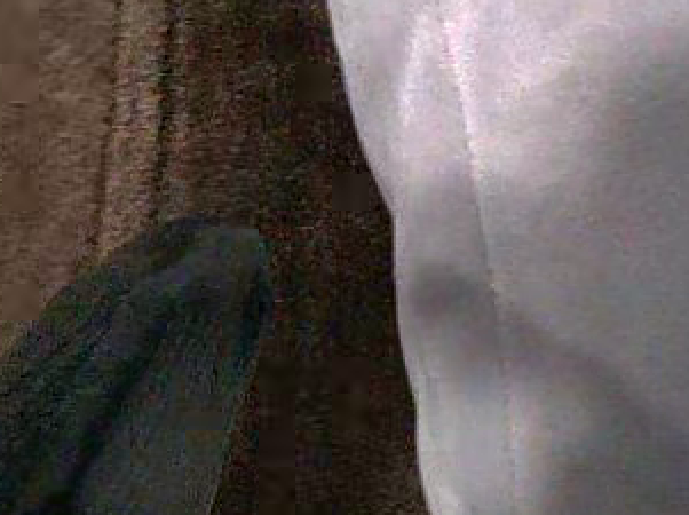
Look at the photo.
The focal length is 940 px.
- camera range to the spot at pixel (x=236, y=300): 10.6 centimetres
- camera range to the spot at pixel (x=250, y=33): 14.6 centimetres
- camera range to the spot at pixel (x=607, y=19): 8.9 centimetres
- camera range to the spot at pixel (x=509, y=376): 10.1 centimetres
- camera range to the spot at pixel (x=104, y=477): 7.1 centimetres
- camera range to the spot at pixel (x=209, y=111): 14.4 centimetres
